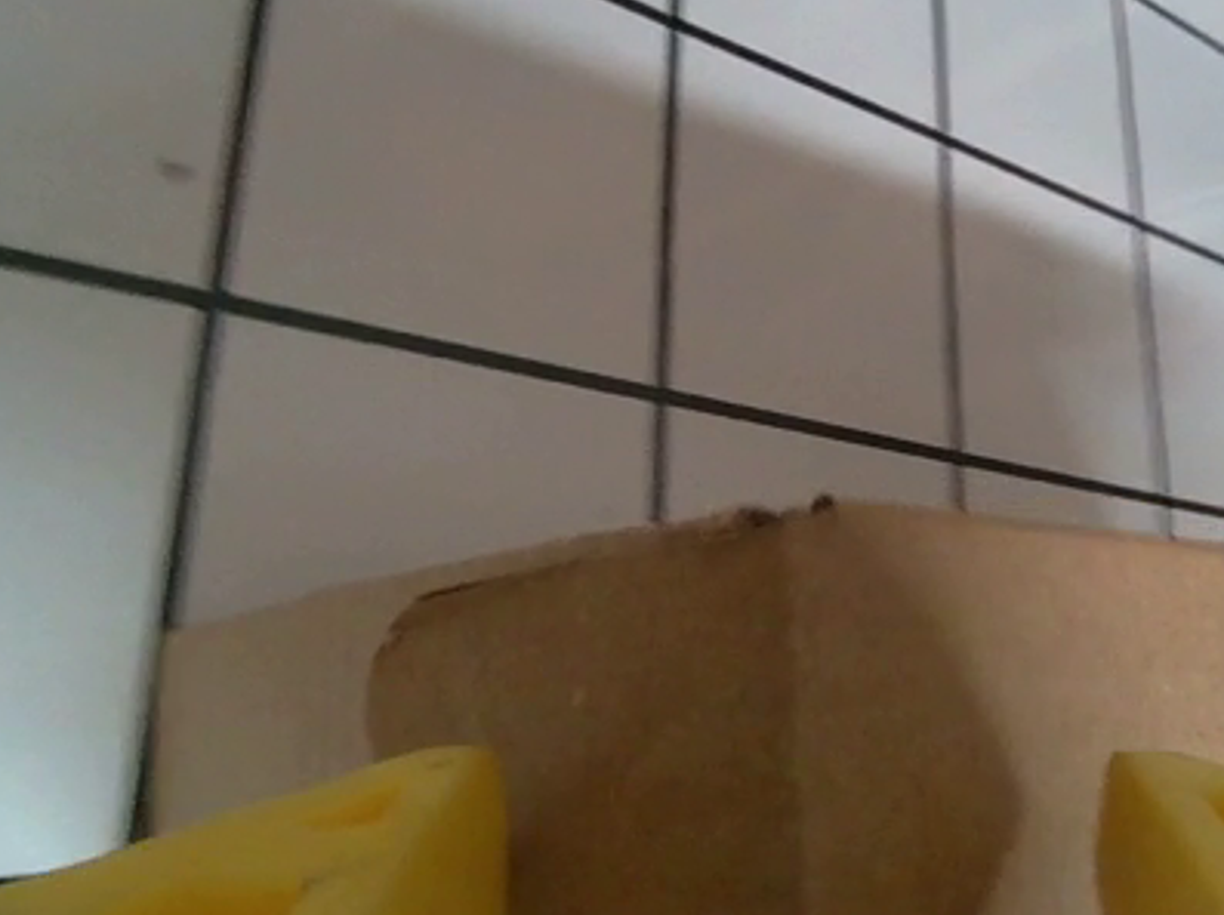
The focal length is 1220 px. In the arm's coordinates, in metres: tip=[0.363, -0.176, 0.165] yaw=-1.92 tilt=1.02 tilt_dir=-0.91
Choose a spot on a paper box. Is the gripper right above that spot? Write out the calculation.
Paper box: pixel (636, 636)
Going straight down, the gripper lands at: (801, 808)
Offset right in the picture ~ -0.013 m
Offset up in the picture ~ 0.012 m
Picture right, in the arm's axes = (cos(yaw), sin(yaw)) = (cos(-1.92), sin(-1.92)) = (-0.342, -0.940)
Picture up, in the arm's axes = (-sin(yaw), cos(yaw)) = (0.940, -0.342)
Move = offset right * picture right + offset up * picture up = -0.013 * (-0.342, -0.940) + 0.012 * (0.940, -0.342) = (0.016, 0.008) m
New position = tip + move = (0.363, -0.176) + (0.016, 0.008) = (0.379, -0.168) m
Distance to move = sqrt(0.016**2 + 0.008**2) = 0.018 m
Lined up (within 0.02 m)? 0.018 < 0.02, so yes
